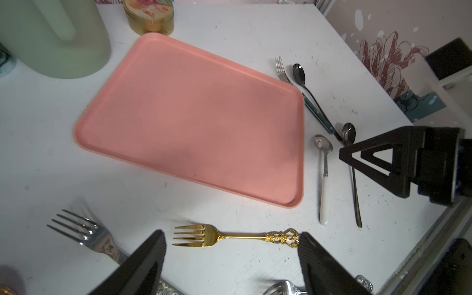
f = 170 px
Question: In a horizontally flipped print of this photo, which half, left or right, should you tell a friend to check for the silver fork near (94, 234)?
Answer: right

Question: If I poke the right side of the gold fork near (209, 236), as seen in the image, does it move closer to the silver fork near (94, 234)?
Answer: yes

